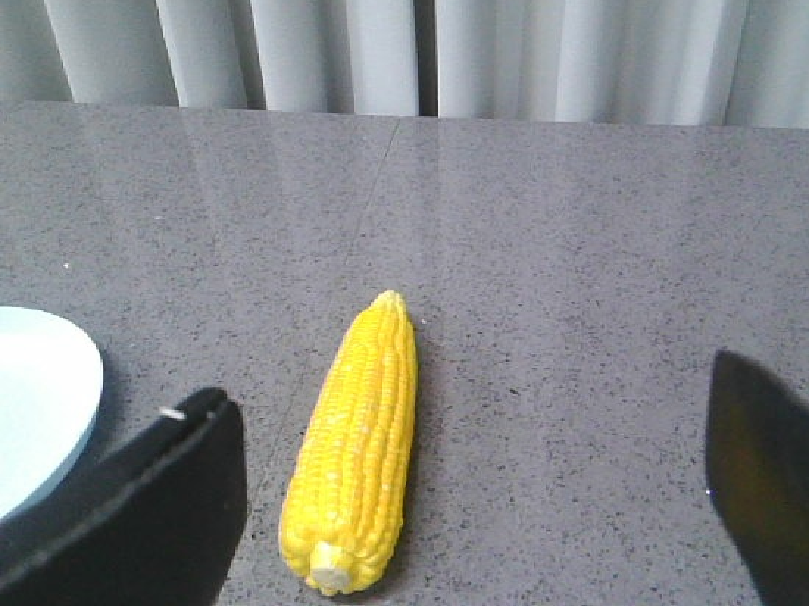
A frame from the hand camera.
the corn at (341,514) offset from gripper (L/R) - 54 millimeters to the left.
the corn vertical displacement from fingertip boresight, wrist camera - 137 millimeters down.
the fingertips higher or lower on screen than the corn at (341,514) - Higher.
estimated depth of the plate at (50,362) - 418 millimeters.
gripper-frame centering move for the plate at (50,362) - 242 millimeters to the left, 143 millimeters down.
